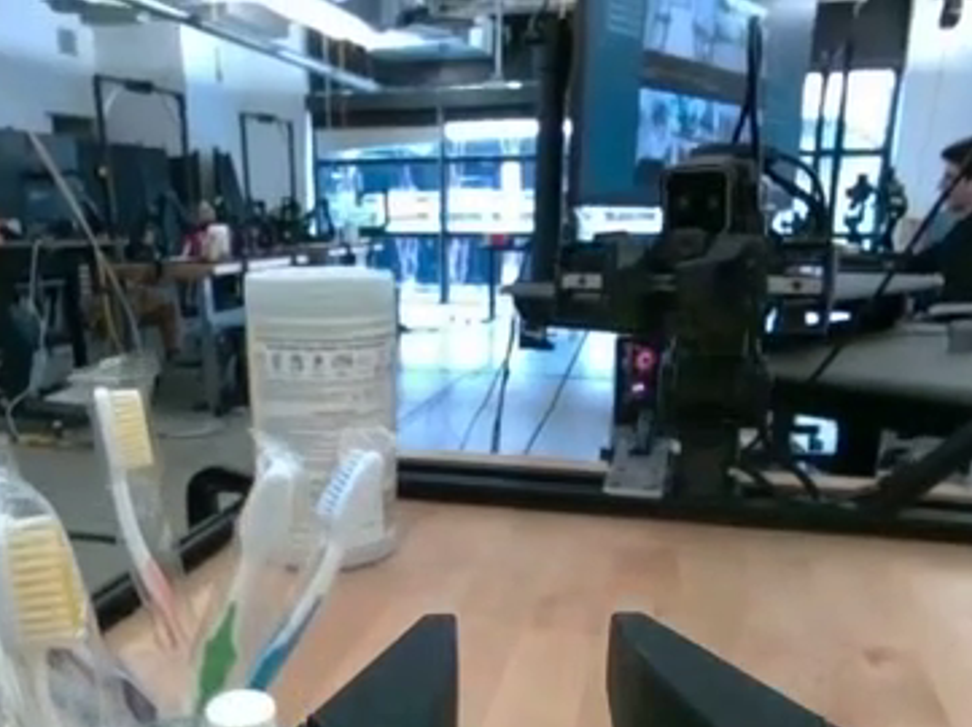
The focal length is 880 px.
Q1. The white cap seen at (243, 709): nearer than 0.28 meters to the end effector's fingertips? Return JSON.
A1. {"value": true}

